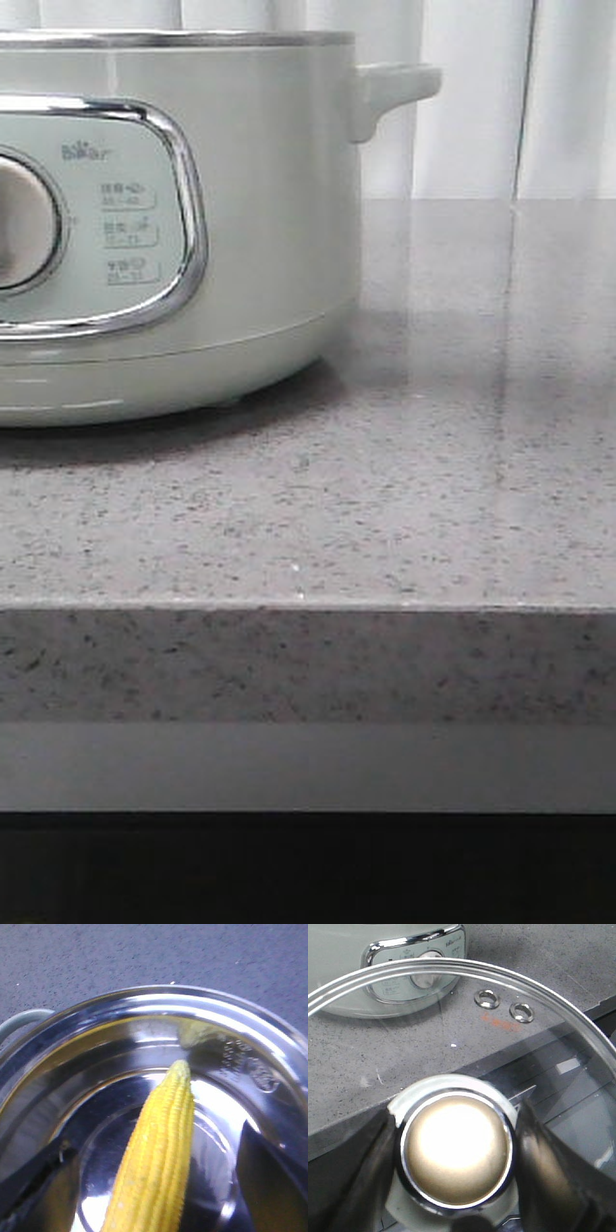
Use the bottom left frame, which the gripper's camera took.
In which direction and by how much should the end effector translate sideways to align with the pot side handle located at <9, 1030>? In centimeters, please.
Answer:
left: 11.8 cm
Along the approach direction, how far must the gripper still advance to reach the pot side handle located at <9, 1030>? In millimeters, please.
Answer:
~156 mm
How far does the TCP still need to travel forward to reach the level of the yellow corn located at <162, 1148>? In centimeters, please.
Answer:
~8.1 cm
